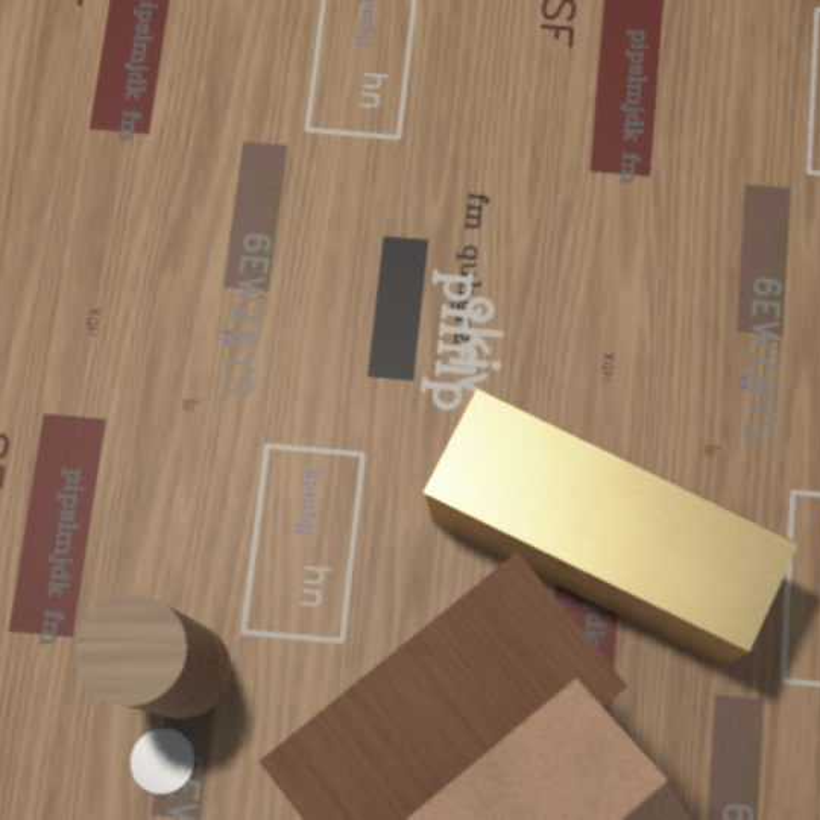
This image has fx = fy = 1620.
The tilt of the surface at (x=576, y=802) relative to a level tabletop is 32°.
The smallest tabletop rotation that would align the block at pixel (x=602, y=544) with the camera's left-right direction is 27°.
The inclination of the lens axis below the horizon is 76°.
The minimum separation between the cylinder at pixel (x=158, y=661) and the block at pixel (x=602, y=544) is 9.2 cm.
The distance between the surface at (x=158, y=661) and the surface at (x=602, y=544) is 15.5 cm.
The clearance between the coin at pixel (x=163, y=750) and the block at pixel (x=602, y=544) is 12.4 cm.
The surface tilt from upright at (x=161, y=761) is 90°.
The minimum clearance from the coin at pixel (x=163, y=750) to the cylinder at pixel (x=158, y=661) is 0.4 cm.
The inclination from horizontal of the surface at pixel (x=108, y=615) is 0°.
